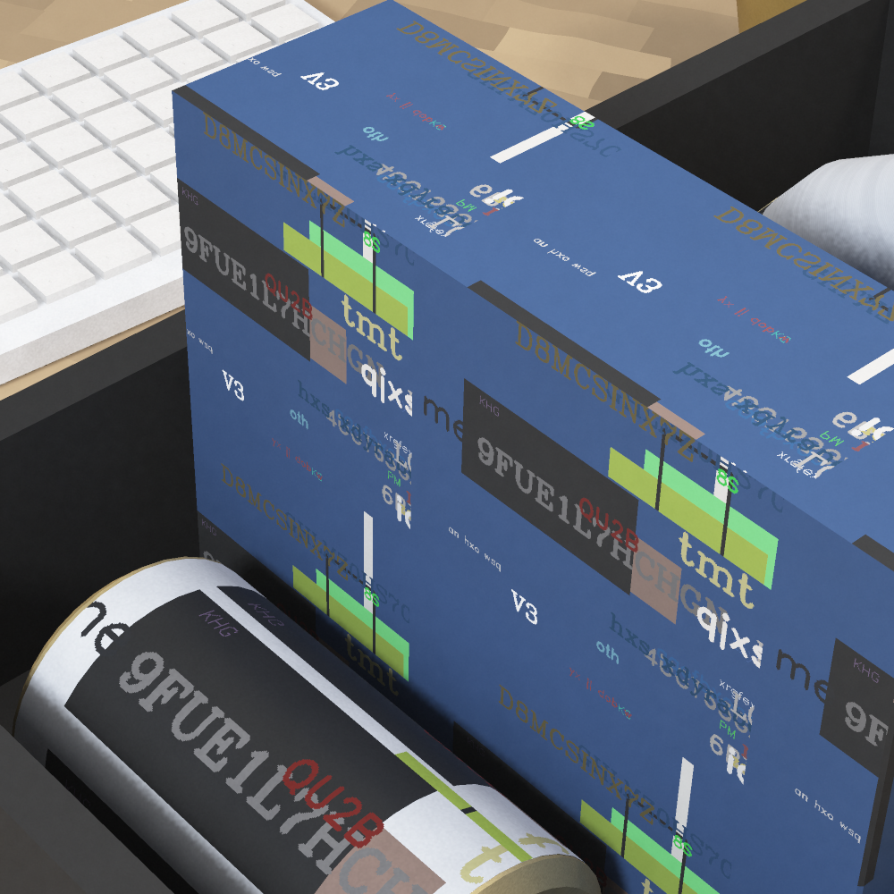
Looking through the camera, the spot at pixel (825,206) is about 53.5cm away.
Along the camera's viewing axis, the spot at pixel (782,610) is 41.6cm out.
Measured point to point, the spot at pixel (780,178) and the spot at pixel (228,290) are 24.7cm apart.
The straight-line distance between the spot at pixel (880,464) and the spot at pixel (825,206) is 13.8cm.
The estimated distance from the spot at pixel (126,113) to the spot at pixel (782,610) is 39.7cm.
Along the camera's viewing axis, the spot at pixel (228,290) is 51.5cm out.
In the depth comparison of the spot at pixel (780,178) and the spot at pixel (880,464), the closer one is the spot at pixel (880,464).
